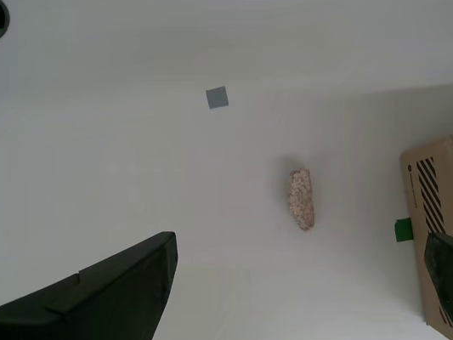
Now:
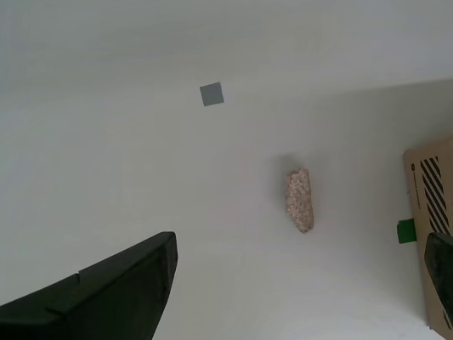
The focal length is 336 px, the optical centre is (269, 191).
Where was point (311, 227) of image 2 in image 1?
[312, 225]
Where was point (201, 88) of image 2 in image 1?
[207, 92]
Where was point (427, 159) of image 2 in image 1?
[423, 160]
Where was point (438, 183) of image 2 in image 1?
[433, 182]
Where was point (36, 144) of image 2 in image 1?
[48, 145]
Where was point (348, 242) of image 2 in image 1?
[347, 240]
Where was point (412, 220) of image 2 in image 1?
[409, 219]
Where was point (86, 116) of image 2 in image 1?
[96, 118]
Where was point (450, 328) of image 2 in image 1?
[447, 324]
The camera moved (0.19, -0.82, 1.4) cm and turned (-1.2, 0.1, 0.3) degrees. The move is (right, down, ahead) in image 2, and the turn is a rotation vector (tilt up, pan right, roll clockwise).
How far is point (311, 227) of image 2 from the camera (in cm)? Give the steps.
Match in image 1: (312, 225)
Lens distortion: small
With the camera's turn undone = (312, 225) rotated by (1.2, -0.1, -0.3) degrees = (311, 218)
Shift in y = 218 - 227 = -9 px, too small to triangulate
Depth by eye: about 35.4 cm
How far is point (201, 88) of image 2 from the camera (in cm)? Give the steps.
Match in image 1: (207, 92)
Lens distortion: small
With the camera's turn undone = (207, 92) rotated by (1.2, -0.1, -0.3) degrees = (205, 85)
Shift in x = 205 - 201 = 4 px, too small to triangulate
Depth by eye: about 36.8 cm
